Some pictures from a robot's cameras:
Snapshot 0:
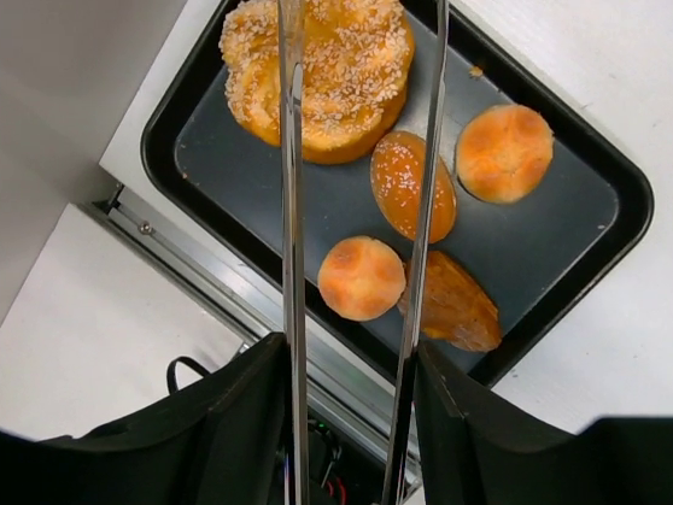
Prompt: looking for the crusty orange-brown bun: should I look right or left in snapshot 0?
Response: right

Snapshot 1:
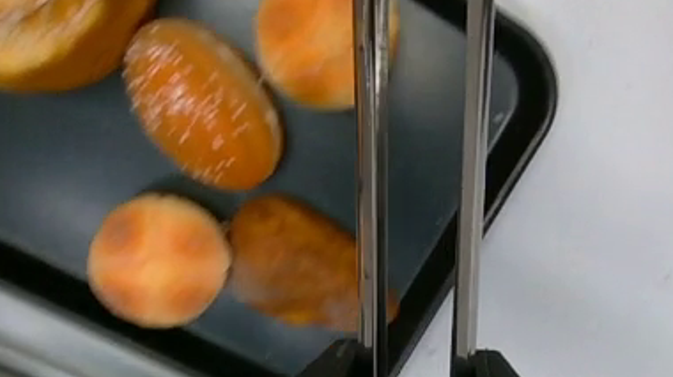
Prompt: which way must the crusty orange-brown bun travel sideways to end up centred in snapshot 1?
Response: right

